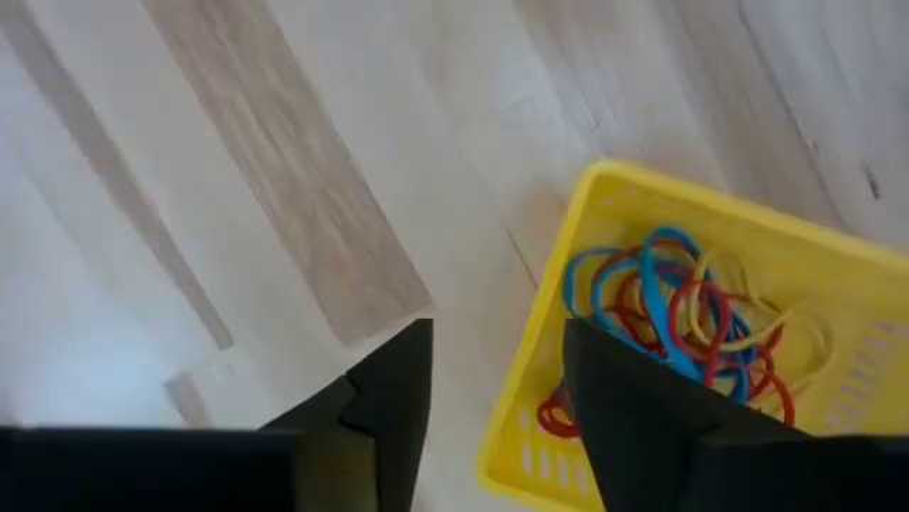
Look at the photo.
<question>Left/right offset of the yellow basket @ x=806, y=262 with respect to the end effector?</question>
<answer>12.6 centimeters right.</answer>
<question>In the direction the gripper is pointing, how far off is the yellow basket?</question>
<answer>7.1 centimeters.</answer>
